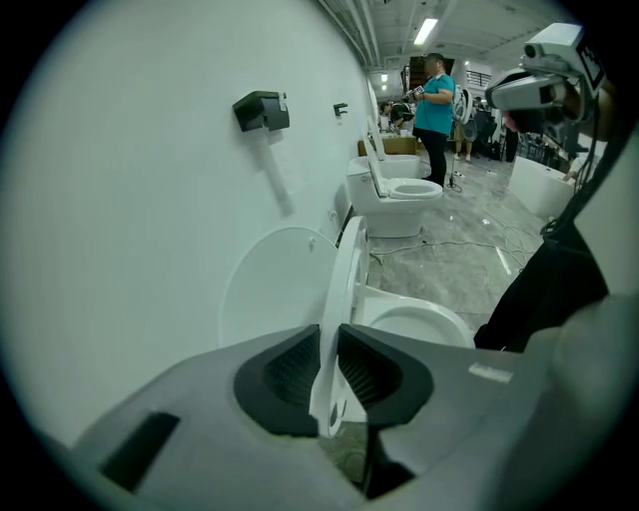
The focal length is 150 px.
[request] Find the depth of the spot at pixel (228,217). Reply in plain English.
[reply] It's about 15.9 inches away.
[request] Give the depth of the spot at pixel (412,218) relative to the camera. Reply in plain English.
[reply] It's roughly 43.1 inches from the lens.
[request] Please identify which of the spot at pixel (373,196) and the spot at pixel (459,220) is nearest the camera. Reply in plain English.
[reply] The spot at pixel (373,196) is closer.
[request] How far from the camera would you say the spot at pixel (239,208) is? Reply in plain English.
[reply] Looks like 17.1 inches.
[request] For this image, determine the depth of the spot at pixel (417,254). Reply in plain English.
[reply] Somewhere near 42.4 inches.
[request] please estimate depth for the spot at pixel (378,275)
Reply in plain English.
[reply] Roughly 41.2 inches.
